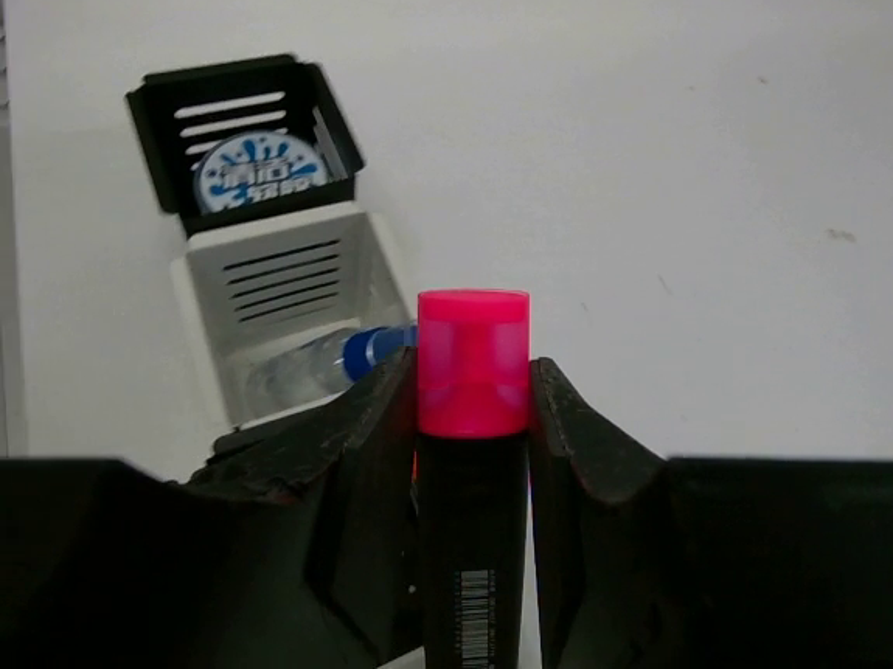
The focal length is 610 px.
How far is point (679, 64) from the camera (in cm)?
53.3
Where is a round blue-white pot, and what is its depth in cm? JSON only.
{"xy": [258, 173], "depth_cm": 29.8}
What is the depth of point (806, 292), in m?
0.442
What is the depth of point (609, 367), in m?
0.375
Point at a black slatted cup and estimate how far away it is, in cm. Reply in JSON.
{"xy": [168, 110], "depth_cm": 27.9}
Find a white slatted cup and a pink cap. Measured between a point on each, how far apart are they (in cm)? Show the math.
White slatted cup: at (288, 273), depth ≈ 27.9 cm
Pink cap: at (471, 362), depth ≈ 13.3 cm
Difference in the image plane ≈ 9.4 cm
Depth difference = 27.9 − 13.3 = 14.6 cm
Distance = √(difference in the image plane² + depth difference²) = √(9.4² + 14.6²) = 17.4 cm
